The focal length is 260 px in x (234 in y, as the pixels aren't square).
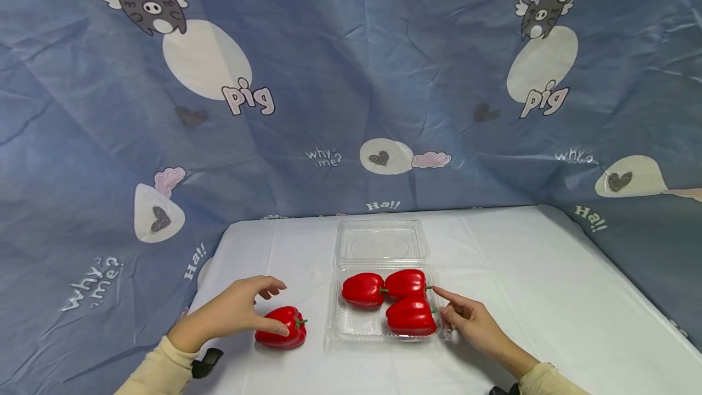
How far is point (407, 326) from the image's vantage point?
1.569 ft

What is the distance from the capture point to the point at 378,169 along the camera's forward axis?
25.11 inches

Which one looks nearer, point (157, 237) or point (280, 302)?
point (157, 237)

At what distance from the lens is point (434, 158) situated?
1.948 ft

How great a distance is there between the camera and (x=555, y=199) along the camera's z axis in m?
0.765

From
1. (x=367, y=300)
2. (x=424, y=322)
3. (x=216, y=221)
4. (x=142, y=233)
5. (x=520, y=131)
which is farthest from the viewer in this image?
(x=216, y=221)

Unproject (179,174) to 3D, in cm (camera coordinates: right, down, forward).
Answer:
(-37.7, -5.4, 55.4)

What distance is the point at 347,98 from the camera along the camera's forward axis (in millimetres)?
483

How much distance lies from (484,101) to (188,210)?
0.679 m

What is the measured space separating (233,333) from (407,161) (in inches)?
18.93

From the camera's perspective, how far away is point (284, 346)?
0.492 metres

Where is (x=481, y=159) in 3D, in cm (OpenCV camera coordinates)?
(30.5, -10.5, 64.9)

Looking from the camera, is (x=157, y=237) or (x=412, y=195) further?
(x=412, y=195)

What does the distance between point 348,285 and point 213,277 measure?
1.109 ft

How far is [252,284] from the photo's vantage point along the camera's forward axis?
1.416 ft

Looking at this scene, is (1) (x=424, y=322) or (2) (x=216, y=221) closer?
(1) (x=424, y=322)

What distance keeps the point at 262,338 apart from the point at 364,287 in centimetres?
21.3

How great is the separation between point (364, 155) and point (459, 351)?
1.573 ft

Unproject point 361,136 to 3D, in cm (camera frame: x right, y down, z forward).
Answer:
(0.9, -14.4, 56.2)

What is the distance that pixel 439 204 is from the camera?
2.549 feet

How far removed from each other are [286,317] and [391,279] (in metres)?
0.224

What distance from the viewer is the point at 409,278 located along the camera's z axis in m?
0.547

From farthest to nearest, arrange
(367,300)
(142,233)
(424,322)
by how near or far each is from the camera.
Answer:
(367,300)
(424,322)
(142,233)
